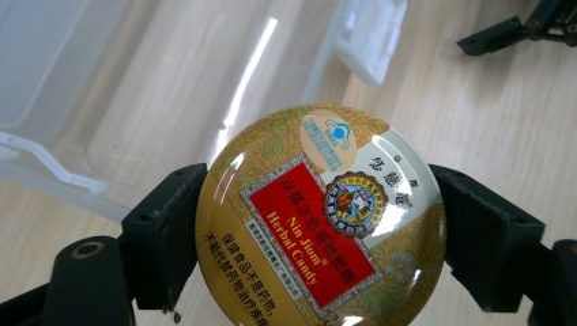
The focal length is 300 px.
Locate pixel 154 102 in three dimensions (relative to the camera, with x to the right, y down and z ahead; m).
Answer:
(-0.118, -0.053, 0.258)

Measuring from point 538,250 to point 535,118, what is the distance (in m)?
0.230

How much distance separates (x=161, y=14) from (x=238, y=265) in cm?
28.0

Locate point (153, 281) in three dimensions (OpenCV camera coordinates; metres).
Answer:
(-0.031, 0.028, 0.068)

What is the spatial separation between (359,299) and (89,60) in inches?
12.16

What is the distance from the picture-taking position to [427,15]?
0.261 m

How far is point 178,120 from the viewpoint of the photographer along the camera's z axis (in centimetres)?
25.3

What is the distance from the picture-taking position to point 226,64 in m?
0.262

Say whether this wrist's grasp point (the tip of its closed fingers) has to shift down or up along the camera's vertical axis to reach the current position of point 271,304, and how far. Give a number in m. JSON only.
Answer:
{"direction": "down", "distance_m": 0.030}

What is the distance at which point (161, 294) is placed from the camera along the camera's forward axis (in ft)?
0.226

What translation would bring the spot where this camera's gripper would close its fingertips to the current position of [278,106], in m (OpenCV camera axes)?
(-0.018, -0.056, 0.137)

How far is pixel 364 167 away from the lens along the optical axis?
0.260 ft

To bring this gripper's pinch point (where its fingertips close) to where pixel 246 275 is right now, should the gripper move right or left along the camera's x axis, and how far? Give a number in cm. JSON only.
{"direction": "left", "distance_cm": 2.1}

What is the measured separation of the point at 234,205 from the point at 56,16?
1.074 feet

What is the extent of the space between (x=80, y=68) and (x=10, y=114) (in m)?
0.074

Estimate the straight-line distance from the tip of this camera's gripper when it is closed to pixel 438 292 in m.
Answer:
0.167

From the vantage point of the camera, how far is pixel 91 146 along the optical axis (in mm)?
253

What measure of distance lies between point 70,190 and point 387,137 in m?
0.269

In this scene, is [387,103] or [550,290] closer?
[550,290]

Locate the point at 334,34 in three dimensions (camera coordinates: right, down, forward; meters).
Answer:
(0.024, -0.069, 0.157)

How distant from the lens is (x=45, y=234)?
0.239 metres

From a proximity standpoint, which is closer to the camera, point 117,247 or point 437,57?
point 117,247

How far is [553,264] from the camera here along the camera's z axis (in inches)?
2.40

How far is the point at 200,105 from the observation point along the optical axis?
0.255 m
